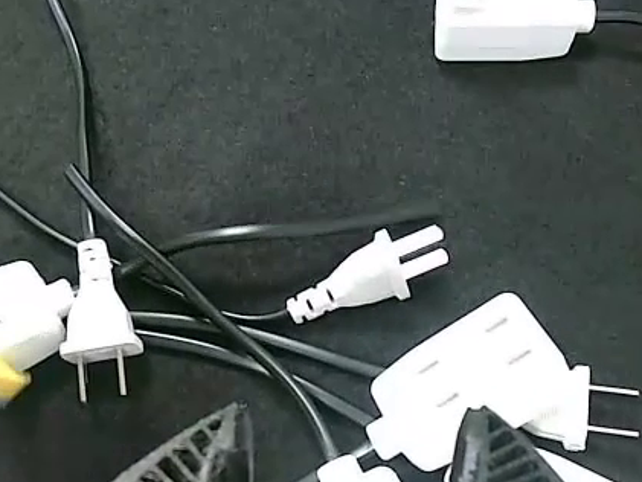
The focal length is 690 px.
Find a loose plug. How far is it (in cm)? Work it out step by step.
Position in the image: (372, 269)
Opposite edges: (330, 312), (439, 229)
Span in the image = sqrt((439 - 330)^2 + (312 - 229)^2) = 137 px
True span: about 4.3 cm
Distance = focal length * true span / span in the image = 690 * 4.3 / 137 = 21.7 cm
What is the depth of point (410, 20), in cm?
26.8
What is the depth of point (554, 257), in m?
0.229
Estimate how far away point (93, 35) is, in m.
0.272
